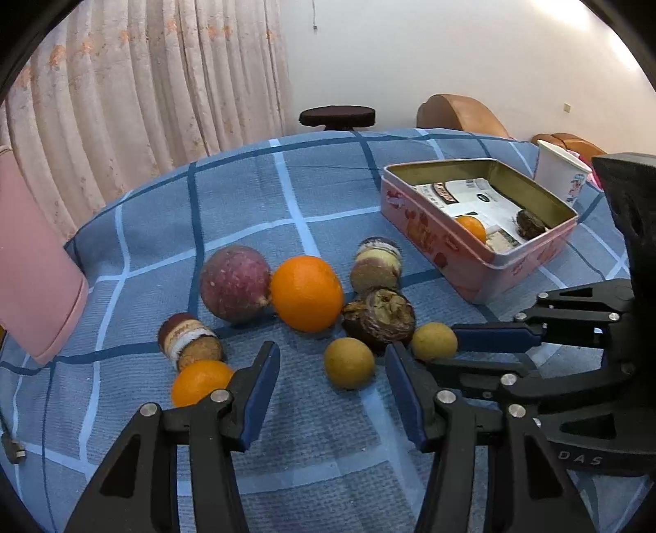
Tell me which of the point at 226,269 and the point at 167,312 is more distant from the lens. Answer in a sentence. Of the point at 226,269 and the point at 167,312, the one farther from the camera is the point at 167,312.
In this image, which is closer: the point at 370,444 or the point at 319,254? Answer in a sentence. Out of the point at 370,444 and the point at 319,254, closest to the camera is the point at 370,444.
How far does the camera sit from the point at 405,363? Answer in a sentence. The z-distance from the camera to the point at 405,363 is 9.6 cm.
camera to the point at 235,153 distance pls
Answer in a sentence. The distance between the camera and the point at 235,153 comes out to 25.4 cm.
